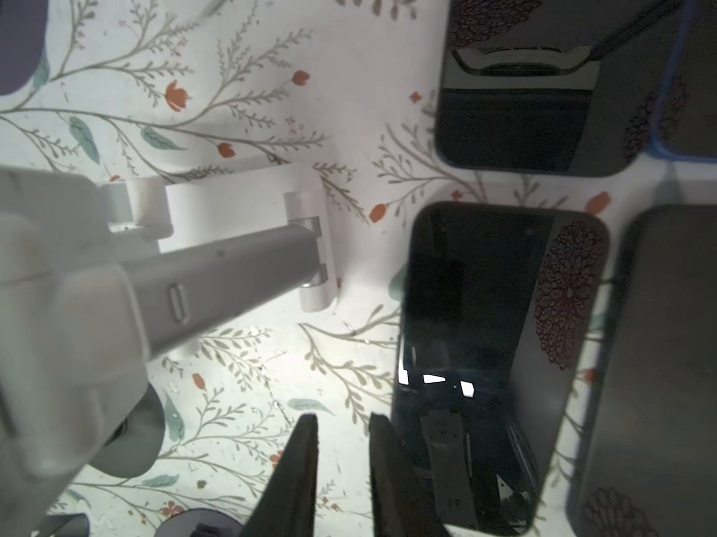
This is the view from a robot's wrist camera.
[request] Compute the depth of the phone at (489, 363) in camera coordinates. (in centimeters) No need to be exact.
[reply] 14 cm
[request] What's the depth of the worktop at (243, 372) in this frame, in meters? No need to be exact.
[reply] 0.16 m
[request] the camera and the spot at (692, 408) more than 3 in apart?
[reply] yes
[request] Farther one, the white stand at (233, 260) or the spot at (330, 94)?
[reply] the spot at (330, 94)
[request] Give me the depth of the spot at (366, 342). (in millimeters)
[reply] 146 mm
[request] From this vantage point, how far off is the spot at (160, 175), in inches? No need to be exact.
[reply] 5 in
